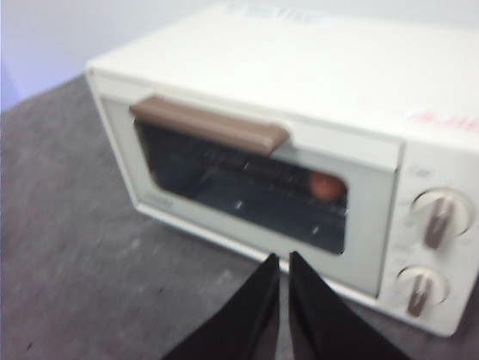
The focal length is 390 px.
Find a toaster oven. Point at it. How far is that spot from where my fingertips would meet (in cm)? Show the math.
Where the fingertips would meet: pixel (285, 264), depth ≈ 12.3 cm
Toaster oven: pixel (356, 144), depth ≈ 25.9 cm
Ahead = object depth - fingertip depth = 25.9 - 12.3 = 13.6 cm
Right of the fingertips ≈ 4.9 cm
Down from the fingertips ≈ -4.8 cm
Straight-line distance = sqrt(ahead^2 + right^2 + down^2) = sqrt(13.6^2 + 4.9^2 + (-4.8)^2) = 15.2 cm
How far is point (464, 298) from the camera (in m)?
0.29
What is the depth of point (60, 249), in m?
0.45
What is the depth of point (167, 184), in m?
0.44
